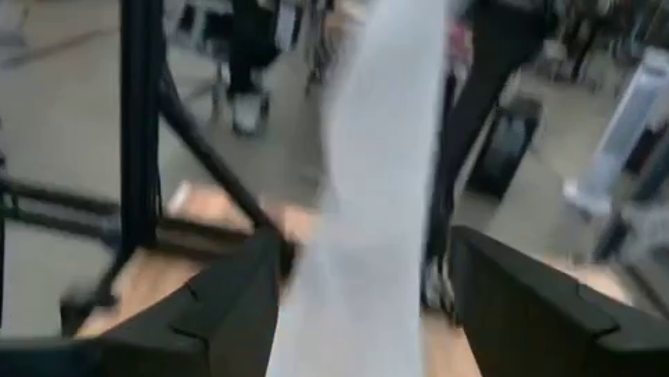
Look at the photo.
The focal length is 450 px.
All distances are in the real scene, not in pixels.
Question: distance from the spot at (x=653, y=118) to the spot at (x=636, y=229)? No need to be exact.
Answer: Around 128 centimeters

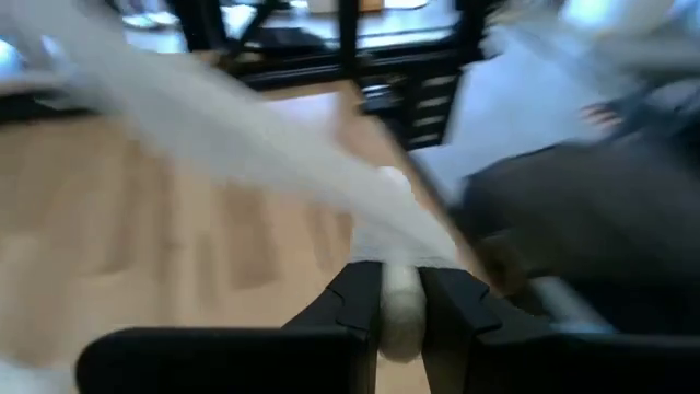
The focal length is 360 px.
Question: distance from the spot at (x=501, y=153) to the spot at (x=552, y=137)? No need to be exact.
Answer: Around 33 centimeters

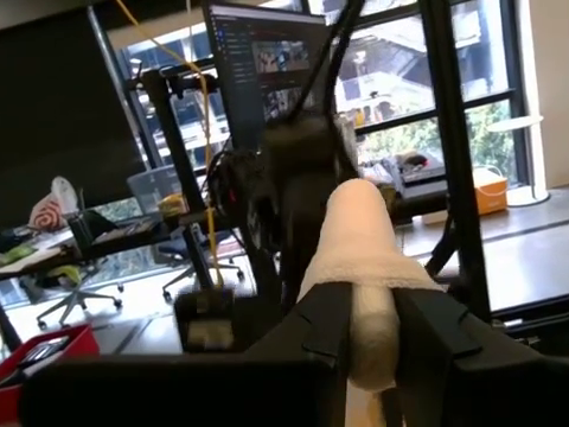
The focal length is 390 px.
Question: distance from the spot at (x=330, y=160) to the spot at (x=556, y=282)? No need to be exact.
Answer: Around 215 centimeters

